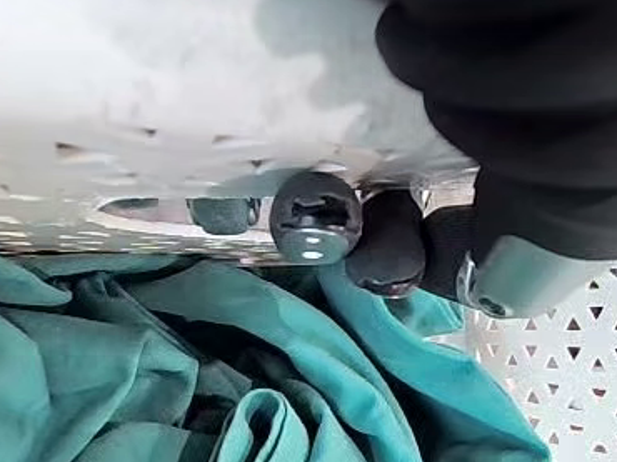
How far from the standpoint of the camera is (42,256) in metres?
0.145

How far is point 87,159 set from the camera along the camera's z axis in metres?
0.074

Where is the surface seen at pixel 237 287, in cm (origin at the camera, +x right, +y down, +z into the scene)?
(-2.1, 1.7, 15.3)

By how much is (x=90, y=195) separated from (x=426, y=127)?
60 mm

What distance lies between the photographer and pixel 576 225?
63 mm

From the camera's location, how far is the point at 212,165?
7.9 cm

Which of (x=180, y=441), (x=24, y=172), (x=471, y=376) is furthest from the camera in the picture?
(x=471, y=376)

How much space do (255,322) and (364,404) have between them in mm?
39

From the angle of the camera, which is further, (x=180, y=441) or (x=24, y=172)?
(x=180, y=441)

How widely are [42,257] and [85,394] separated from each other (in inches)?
1.82

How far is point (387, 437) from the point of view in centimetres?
14.1

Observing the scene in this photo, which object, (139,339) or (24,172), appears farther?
(139,339)

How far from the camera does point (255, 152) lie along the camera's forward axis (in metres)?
0.075

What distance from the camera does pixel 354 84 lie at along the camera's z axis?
0.064 meters

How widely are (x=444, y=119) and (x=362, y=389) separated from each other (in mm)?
104

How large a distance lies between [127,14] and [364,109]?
0.031m

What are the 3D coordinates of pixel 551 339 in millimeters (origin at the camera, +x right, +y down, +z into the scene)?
(107, 48, 216)

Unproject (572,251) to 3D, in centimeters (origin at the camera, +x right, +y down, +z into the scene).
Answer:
(3.7, 0.3, 6.9)

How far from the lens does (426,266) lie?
11.3 centimetres

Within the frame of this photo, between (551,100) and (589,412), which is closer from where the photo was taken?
(551,100)

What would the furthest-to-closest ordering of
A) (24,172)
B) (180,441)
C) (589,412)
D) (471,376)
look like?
(589,412)
(471,376)
(180,441)
(24,172)

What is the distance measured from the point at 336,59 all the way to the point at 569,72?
0.026m

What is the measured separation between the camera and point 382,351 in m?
0.162
